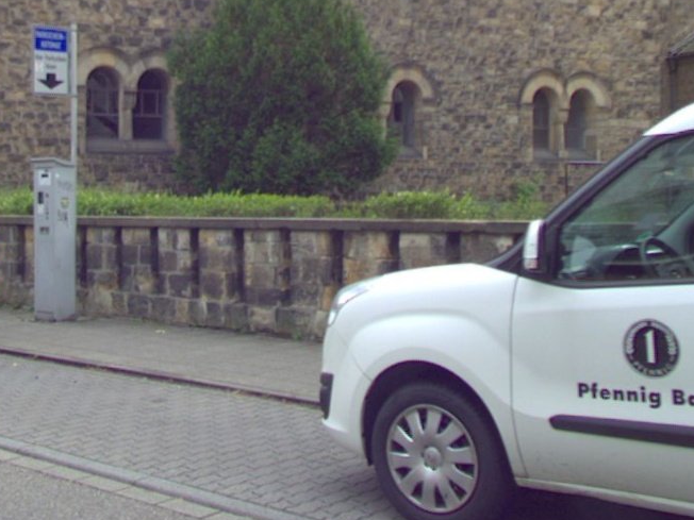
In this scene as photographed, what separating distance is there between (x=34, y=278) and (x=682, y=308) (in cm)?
975

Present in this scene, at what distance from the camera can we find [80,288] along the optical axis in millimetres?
11758

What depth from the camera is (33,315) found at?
12.1 metres

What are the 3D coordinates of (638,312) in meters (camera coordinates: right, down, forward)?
(1.02, 0.17, 4.01)

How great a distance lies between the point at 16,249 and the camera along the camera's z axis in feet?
40.7

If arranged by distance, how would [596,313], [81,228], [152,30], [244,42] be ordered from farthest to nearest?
[152,30] → [244,42] → [81,228] → [596,313]

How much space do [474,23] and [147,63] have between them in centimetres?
776

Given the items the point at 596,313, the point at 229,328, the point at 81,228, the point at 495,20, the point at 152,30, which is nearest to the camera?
the point at 596,313

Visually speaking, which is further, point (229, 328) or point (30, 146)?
point (30, 146)

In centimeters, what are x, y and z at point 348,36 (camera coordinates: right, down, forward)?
(0, -402, 1959)

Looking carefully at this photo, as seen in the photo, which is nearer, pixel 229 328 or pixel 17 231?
pixel 229 328

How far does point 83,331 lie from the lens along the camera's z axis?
34.8 ft

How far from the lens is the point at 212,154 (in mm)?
19113

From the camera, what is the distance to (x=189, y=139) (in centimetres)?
1962

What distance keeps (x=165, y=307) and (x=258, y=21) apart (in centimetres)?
928

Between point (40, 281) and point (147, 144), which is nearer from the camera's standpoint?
point (40, 281)

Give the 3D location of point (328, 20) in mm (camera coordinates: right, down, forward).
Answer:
(-355, -4194, 19005)

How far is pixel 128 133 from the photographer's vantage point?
20366 millimetres

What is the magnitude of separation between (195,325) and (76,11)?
434 inches

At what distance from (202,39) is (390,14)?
4724mm

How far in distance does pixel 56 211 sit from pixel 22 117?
8909 millimetres

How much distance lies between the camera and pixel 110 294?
37.7 ft

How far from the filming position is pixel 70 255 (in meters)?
11.2
